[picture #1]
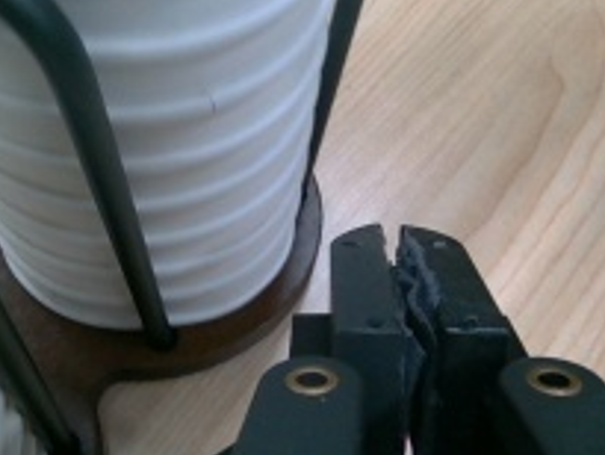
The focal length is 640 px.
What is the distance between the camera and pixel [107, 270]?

15.9 cm.

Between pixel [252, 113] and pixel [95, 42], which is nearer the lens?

Pixel [95, 42].

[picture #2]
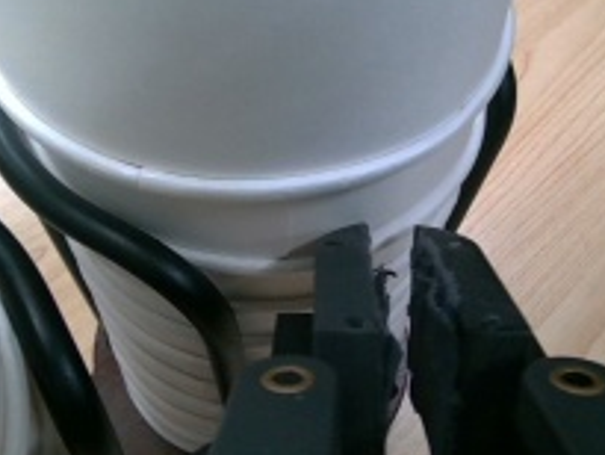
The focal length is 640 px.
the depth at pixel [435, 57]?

9.7 cm.

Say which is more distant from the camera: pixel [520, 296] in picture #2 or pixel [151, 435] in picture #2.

Pixel [520, 296] in picture #2.

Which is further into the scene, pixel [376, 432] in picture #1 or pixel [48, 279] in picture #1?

Pixel [48, 279] in picture #1.

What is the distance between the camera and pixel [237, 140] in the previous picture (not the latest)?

14.0 cm.

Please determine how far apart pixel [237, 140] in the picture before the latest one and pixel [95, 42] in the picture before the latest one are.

4.1 cm.

